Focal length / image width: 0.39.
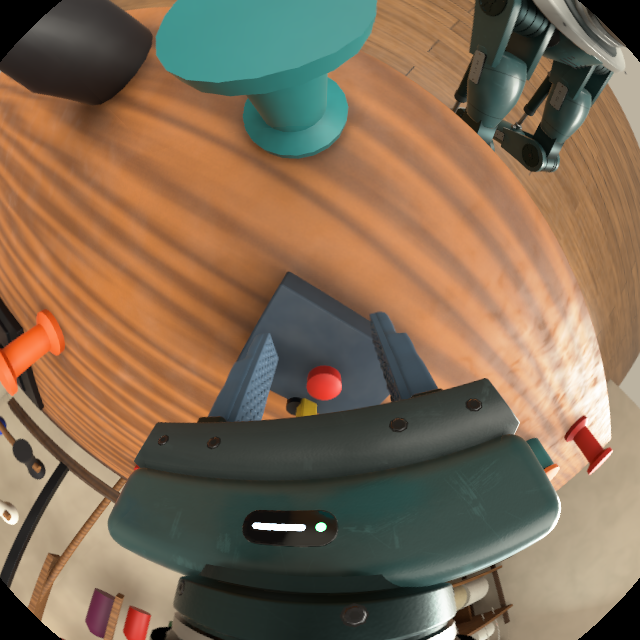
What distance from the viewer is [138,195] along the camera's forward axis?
170mm

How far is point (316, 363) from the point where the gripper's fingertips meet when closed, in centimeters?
4.8

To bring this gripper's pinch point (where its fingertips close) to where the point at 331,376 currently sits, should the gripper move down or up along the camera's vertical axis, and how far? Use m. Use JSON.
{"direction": "down", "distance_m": 0.030}

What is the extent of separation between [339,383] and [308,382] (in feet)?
0.07

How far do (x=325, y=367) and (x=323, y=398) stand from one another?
24 millimetres

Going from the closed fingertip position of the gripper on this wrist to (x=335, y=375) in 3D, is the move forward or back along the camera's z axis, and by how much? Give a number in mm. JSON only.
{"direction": "forward", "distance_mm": 23}

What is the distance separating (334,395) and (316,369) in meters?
0.02

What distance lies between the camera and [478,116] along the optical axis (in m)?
0.32

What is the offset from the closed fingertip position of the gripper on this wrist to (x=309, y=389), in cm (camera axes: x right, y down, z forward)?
(-0.9, 4.1, 2.5)

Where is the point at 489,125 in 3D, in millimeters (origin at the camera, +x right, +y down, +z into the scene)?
(368, -422, 327)

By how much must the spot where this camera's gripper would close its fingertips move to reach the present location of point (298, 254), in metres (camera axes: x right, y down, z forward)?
(-0.019, -0.064, 0.045)

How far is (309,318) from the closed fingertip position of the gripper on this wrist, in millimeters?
29

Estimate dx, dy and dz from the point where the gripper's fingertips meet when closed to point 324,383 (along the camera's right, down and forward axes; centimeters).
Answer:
(0.2, 3.5, 2.1)

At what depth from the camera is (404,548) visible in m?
0.03

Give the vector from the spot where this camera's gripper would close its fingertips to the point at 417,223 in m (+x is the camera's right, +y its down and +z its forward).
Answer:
(0.080, -0.090, 0.031)

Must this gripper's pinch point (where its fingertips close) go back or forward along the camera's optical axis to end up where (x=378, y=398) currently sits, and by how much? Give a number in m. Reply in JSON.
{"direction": "forward", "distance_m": 0.057}

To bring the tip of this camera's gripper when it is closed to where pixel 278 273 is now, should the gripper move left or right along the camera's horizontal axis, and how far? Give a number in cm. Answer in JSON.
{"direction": "left", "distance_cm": 3.6}

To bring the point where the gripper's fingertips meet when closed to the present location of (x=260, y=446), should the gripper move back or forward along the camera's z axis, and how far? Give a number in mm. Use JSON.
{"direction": "back", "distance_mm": 95}

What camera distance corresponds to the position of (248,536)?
33 millimetres

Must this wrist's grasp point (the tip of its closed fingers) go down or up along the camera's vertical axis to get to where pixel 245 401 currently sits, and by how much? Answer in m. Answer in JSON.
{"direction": "down", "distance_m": 0.024}
